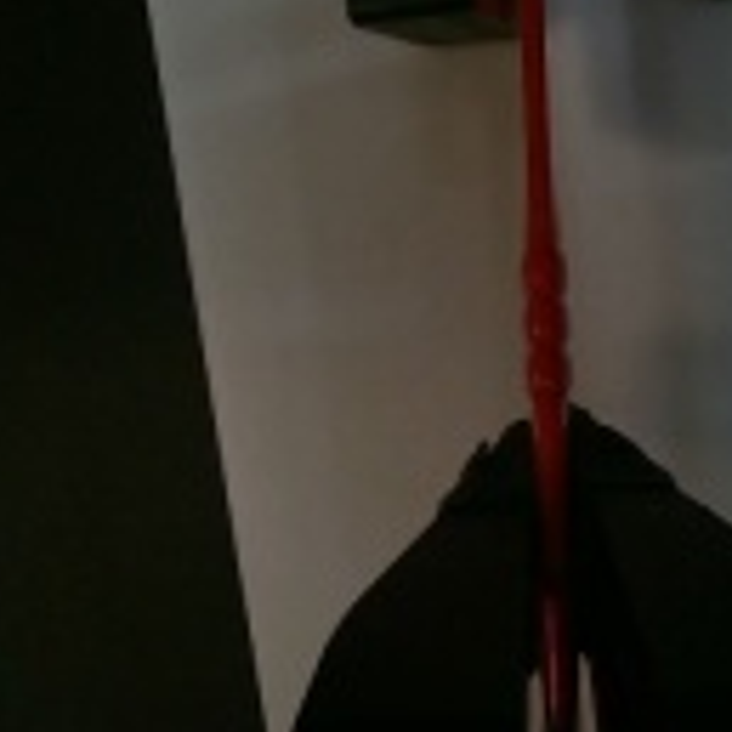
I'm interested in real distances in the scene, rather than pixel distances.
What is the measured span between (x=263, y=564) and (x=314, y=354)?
4.0 centimetres

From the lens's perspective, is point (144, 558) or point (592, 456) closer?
point (592, 456)

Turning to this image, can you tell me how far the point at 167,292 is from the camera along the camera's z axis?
0.20m

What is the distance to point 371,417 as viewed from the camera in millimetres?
188

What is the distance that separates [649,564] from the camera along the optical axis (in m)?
0.09

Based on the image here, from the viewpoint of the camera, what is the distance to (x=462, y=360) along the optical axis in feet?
0.58

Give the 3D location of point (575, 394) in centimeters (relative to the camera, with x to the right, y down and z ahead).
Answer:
(4.1, 0.4, 16.8)

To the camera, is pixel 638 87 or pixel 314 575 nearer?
pixel 638 87

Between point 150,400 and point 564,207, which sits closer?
point 564,207

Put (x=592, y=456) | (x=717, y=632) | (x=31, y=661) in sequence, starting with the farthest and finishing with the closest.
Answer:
1. (x=31, y=661)
2. (x=592, y=456)
3. (x=717, y=632)

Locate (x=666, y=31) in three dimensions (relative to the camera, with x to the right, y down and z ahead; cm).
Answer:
(5.3, -4.4, 15.1)

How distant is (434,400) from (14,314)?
0.11m

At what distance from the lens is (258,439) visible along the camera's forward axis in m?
0.20

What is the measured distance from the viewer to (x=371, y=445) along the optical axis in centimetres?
18.9

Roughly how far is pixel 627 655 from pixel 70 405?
0.17 metres

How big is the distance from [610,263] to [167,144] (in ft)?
0.32

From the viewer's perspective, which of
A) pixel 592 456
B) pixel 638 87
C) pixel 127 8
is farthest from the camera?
pixel 127 8

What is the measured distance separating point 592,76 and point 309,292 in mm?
67

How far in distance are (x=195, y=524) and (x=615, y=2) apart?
12.6 centimetres

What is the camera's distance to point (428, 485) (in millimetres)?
185

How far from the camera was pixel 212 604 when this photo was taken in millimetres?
214

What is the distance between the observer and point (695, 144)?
0.497 ft

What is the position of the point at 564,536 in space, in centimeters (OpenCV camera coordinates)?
(2.6, 1.6, 11.2)
